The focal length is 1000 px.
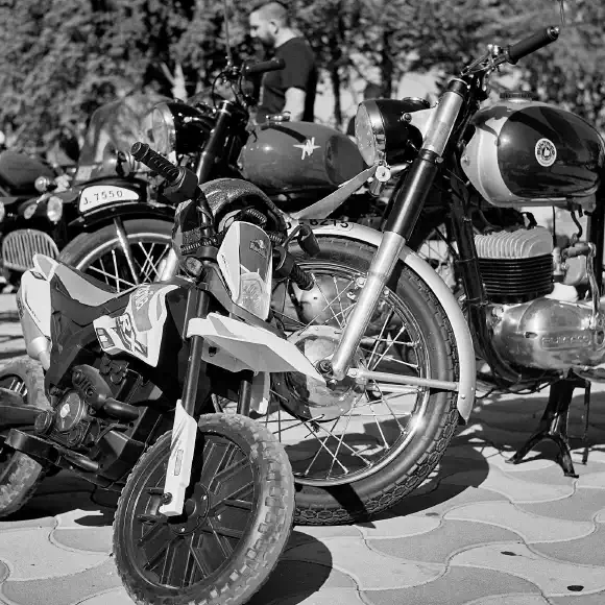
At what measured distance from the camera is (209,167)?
13.6 ft

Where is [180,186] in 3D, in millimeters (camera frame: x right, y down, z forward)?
(-268, -257, 2199)

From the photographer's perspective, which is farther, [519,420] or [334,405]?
[519,420]

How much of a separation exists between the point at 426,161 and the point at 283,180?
1308 mm

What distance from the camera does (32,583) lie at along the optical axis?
2474 millimetres

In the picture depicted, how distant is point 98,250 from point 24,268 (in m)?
1.61

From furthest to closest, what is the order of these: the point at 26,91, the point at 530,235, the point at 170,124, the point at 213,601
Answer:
the point at 26,91
the point at 170,124
the point at 530,235
the point at 213,601

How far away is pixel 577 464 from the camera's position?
142 inches

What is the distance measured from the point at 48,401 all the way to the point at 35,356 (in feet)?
0.46

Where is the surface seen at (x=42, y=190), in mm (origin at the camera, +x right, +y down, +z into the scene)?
(-1452, -625, 5543)

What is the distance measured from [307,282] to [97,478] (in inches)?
29.2

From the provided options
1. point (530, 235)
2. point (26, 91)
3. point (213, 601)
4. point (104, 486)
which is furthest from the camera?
point (26, 91)

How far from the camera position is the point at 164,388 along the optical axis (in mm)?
2531

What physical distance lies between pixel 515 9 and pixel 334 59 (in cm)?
333

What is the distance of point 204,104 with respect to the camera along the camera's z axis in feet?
14.4

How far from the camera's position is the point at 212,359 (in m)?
2.35

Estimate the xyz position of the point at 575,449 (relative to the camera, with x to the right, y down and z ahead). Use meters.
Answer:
(1.04, 0.56, 3.84)

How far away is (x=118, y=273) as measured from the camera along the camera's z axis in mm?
4276

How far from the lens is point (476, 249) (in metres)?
3.22

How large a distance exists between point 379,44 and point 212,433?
15.9 metres

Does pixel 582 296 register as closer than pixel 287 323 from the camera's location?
No

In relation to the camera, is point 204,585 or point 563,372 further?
point 563,372

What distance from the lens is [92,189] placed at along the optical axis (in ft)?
14.3
